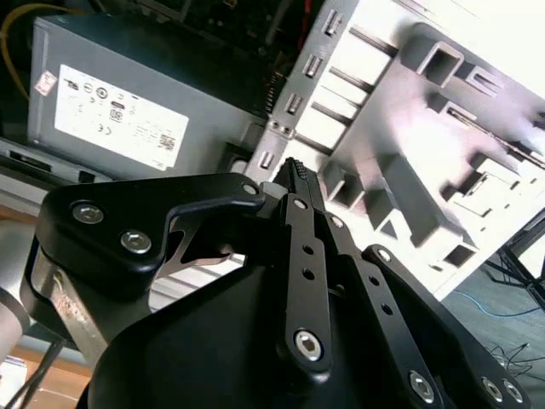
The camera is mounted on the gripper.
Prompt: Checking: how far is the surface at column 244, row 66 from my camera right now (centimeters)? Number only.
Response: 29.8

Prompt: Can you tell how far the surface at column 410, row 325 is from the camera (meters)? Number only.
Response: 0.100

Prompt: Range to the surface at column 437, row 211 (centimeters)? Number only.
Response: 27.8

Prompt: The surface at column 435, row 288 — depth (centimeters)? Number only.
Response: 49.0

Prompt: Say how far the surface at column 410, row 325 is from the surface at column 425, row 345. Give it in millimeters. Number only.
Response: 7

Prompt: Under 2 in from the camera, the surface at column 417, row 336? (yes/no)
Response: No

